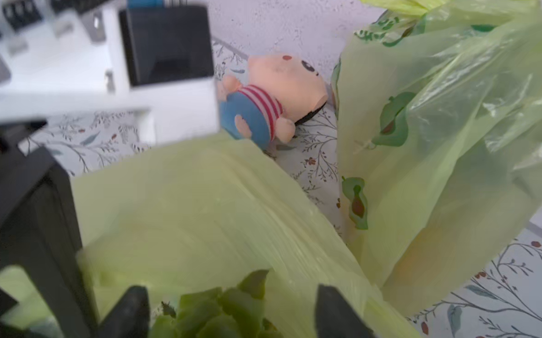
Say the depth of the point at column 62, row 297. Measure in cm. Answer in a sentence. It's about 11.0 cm away.
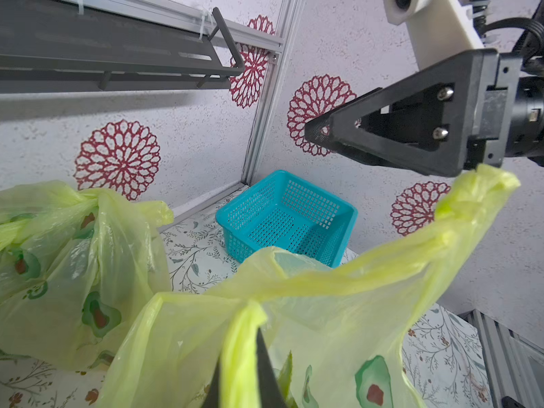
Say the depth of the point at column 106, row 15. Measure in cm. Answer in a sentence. It's about 25.0 cm away.
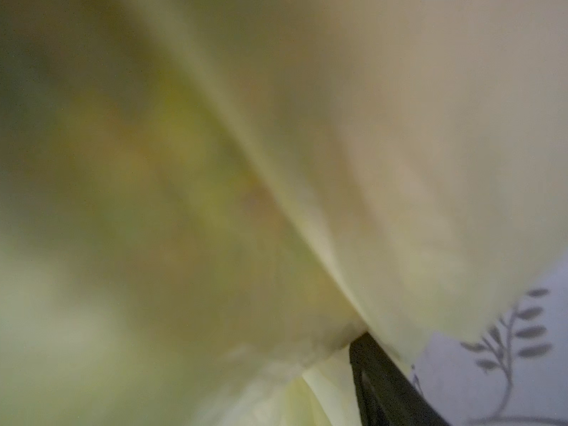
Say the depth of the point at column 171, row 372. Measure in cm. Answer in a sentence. It's about 10.2 cm away.
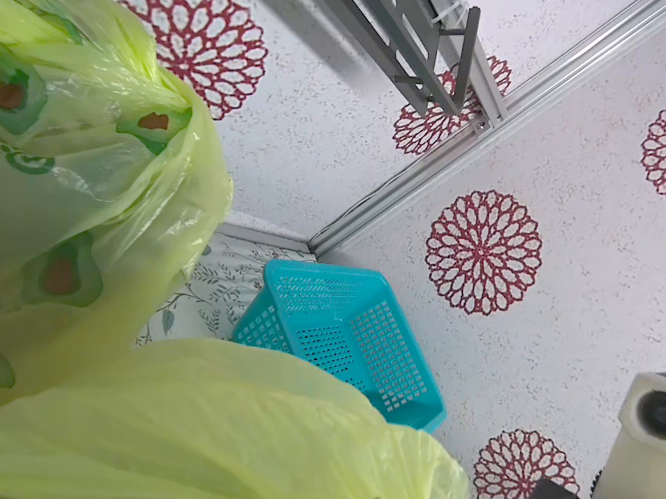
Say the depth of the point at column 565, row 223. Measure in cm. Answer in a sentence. It's about 69.1 cm away.
